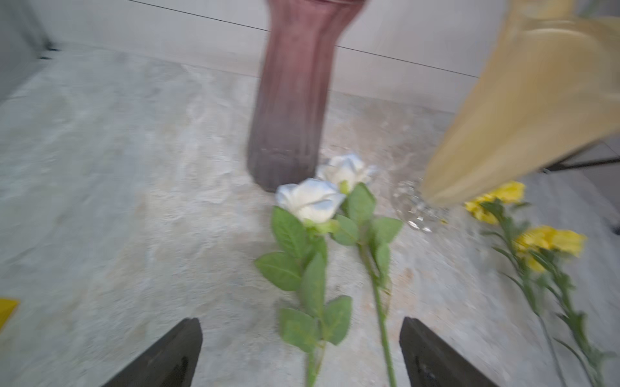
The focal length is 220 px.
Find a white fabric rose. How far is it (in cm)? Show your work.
Pixel: (313, 199)
Opposite edges: (289, 184), (334, 213)
Apparent span = sqrt((334 - 289)**2 + (213 - 184)**2) = 54 px
Physical span ~ 6.1 cm
Distance from the camera = focal length * physical span / apparent span = 220 * 6.1 / 54 = 24.9 cm
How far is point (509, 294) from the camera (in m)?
0.286
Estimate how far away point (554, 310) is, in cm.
28.7
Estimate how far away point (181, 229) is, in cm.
24.9
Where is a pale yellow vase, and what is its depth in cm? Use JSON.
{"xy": [541, 105], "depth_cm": 16.5}
